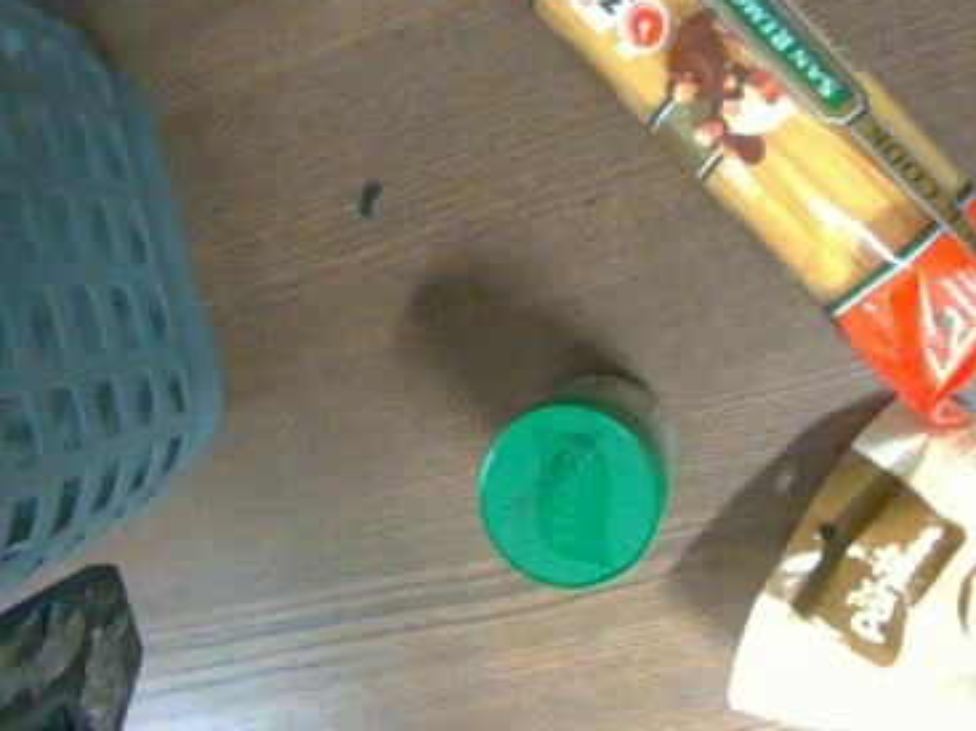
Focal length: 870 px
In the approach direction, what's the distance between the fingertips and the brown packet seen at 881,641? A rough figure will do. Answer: Approximately 18 centimeters.
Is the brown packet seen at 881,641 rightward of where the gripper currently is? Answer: Yes.
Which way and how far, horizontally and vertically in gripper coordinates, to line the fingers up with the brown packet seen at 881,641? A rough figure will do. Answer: Right by 11 centimeters; down by 19 centimeters.
